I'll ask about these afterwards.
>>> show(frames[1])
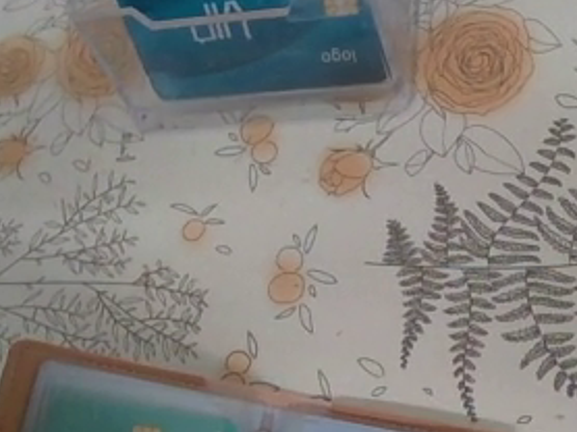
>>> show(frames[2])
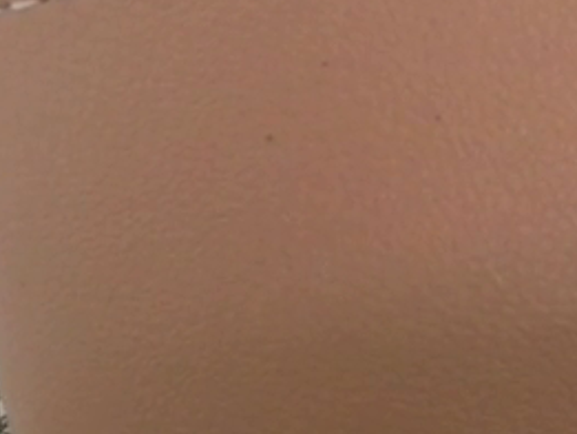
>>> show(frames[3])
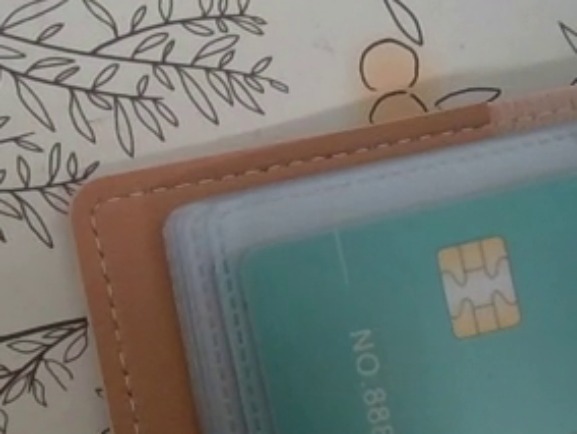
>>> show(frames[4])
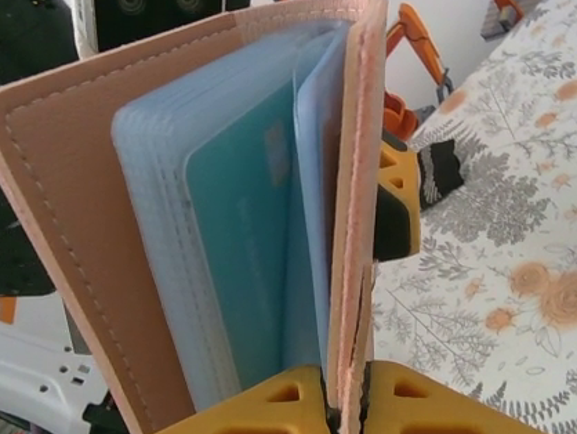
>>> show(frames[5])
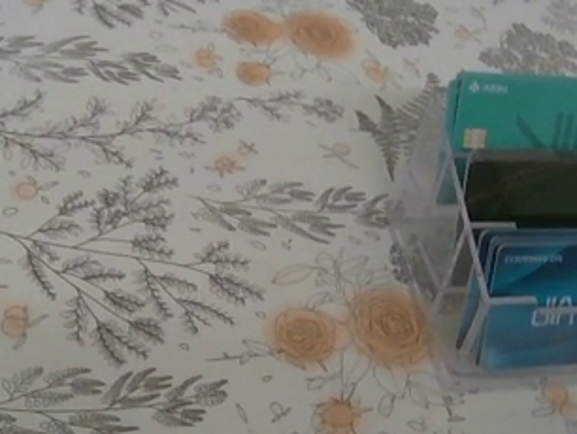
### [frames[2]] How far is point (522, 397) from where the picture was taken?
58 mm or so.

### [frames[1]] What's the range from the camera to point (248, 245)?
Around 289 mm.

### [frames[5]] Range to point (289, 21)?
Roughly 449 mm.

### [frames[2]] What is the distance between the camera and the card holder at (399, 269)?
That's 57 mm.

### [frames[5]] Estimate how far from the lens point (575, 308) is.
About 325 mm.

